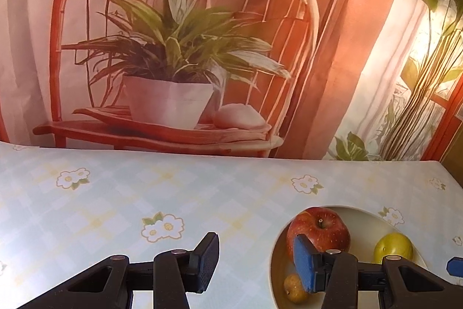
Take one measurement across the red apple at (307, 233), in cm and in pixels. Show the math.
Real size: about 5.7 cm
Edge pixels: (286, 237), (346, 226)
Apparent size = sqrt((346 - 286)^2 + (237 - 226)^2) = 61 px
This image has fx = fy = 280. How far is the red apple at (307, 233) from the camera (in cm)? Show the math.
Depth = focal length * real size / apparent size = 280 * 5.7 / 61 = 26.2 cm
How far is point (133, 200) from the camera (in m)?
0.29
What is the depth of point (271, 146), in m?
0.52
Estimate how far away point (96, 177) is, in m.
0.30
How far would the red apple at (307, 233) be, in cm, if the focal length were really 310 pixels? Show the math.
Depth = focal length * real size / apparent size = 310 * 5.7 / 61 = 29.0 cm
